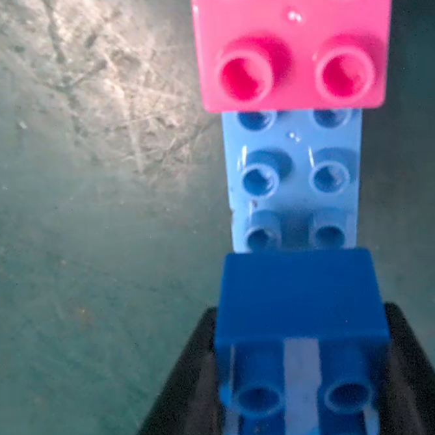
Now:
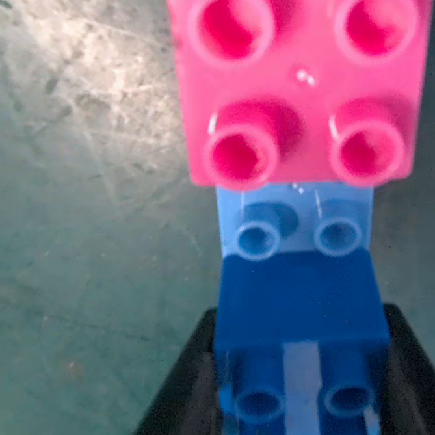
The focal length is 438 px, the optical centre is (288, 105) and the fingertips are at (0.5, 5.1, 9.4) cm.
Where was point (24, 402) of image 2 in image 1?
[35, 347]
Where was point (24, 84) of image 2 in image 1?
[68, 38]
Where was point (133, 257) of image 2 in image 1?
[148, 208]
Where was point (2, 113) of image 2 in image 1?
[46, 64]
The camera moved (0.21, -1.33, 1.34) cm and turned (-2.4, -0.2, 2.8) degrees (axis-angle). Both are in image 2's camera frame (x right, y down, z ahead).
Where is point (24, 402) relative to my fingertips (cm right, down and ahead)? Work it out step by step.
In image 1: (35, 347)
Lens distortion: small
Corrected for the turn = (35, 347) rotated by (2.4, 0.2, -2.8) degrees = (54, 335)
Parallax in y = 335 − 402 = -67 px
Pixels from centre = 335 − 105 = 230 px
Depth = (focal length × move down − pixels from centre × move ahead) ÷ parallax = (438 × (-1.33) − 230 × 1.34) ÷ (-67) = (-582.54 − 308.2) ÷ (-67) = -890.74 ÷ (-67) = 13.3 cm
Right of the camera ≈ -8.0 cm
Down from the camera ≈ 8.4 cm
From the fingertips = (right, down, depth) − fingertips = (-8.0, 8.4, 13.3) − (0.5, 5.1, 9.4) = (-8.5, 3.3, 3.9) cm
Is that point where the fingertips would close? no
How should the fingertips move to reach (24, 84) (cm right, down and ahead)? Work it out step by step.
In image 1: (68, 38)
Lens distortion: small
Corrected for the turn = (68, 38) rotated by (2.4, 0.2, -2.8) degrees = (65, 30)
Parallax in y = 30 − 84 = -54 px
Pixels from centre = 30 − 105 = -75 px
Depth = (focal length × move down − pixels from centre × move ahead) ÷ parallax = (438 × (-1.33) − (-75) × 1.34) ÷ (-54) = (-582.54 − (-100.5)) ÷ (-54) = -482.04 ÷ (-54) = 8.9 cm
Right of the camera = (x − centre x) × depth ÷ focal length = (24 − 288) × 8.9 ÷ 438 = -5.4 cm
Down from the camera = (y − centre y) × depth ÷ focal length = (84 − 105) × 8.9 ÷ 438 = -0.4 cm
From the fingertips = (right, down, depth) − fingertips = (-5.4, -0.4, 8.9) − (0.5, 5.1, 9.4) = (-5.9, -5.5, -0.5) cm
Is that point where the fingertips would close? no
